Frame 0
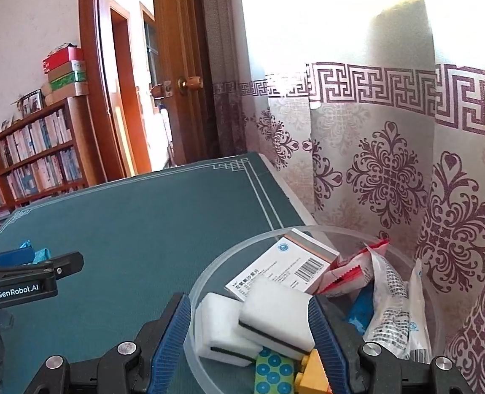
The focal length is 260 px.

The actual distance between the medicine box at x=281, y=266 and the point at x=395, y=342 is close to 0.14 metres.
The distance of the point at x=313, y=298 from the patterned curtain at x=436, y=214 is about 0.16 metres.
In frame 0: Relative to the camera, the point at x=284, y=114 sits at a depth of 0.48 metres.
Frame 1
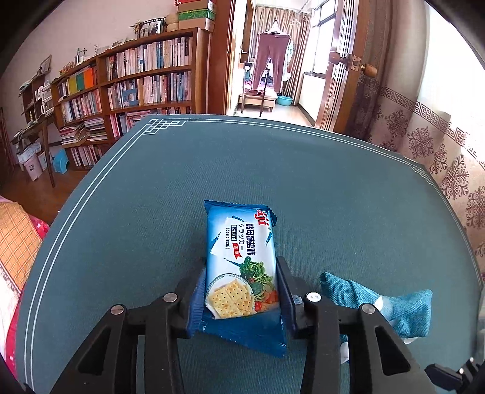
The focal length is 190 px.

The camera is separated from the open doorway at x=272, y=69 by 1.96 metres.
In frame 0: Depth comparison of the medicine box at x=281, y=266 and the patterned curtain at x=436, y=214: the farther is the medicine box.
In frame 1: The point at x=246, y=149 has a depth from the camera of 0.26 metres.
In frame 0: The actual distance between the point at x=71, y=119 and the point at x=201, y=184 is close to 1.21 metres.
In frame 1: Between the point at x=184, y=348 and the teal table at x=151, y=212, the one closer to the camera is the point at x=184, y=348.
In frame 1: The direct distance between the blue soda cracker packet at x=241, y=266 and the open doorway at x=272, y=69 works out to 2.73 metres.
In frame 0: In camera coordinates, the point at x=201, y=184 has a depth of 0.53 metres.
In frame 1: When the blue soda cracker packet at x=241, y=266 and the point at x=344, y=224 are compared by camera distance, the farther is the point at x=344, y=224.
